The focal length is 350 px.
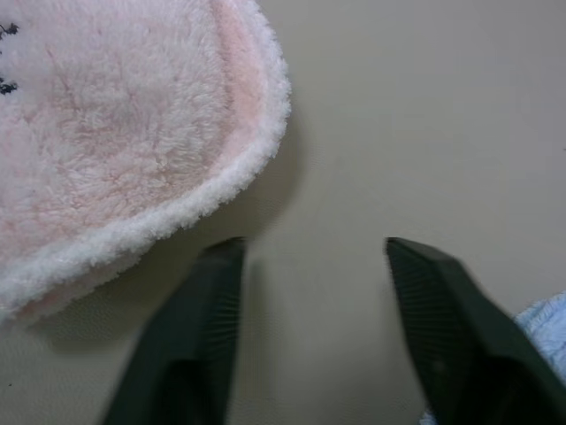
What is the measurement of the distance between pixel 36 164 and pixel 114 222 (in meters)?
0.03

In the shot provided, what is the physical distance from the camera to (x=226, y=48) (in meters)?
0.12

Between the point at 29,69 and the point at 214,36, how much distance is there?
0.175ft

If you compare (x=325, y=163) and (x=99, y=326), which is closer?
(x=99, y=326)

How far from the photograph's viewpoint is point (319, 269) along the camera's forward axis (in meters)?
0.12

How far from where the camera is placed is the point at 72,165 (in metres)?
0.09

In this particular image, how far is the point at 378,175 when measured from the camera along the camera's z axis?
0.14 m

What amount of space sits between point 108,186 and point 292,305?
0.216 feet

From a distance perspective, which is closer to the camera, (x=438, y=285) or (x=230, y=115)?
(x=438, y=285)

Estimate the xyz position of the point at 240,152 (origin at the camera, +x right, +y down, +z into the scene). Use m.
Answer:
(-0.011, -0.019, 0.108)

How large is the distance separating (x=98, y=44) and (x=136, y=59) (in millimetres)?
11

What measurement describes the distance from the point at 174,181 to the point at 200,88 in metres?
0.03

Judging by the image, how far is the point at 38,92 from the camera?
9.2cm

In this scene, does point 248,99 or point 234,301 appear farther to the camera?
point 248,99

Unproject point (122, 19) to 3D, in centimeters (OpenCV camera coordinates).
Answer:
(-4.5, -5.7, 10.1)

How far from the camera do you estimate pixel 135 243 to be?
0.281 feet

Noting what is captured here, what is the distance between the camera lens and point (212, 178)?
102mm

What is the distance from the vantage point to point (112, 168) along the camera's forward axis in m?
0.09

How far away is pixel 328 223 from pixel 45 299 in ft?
0.29

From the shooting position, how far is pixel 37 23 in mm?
95

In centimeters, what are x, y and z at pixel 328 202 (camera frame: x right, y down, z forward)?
(1.9, -0.4, 12.8)
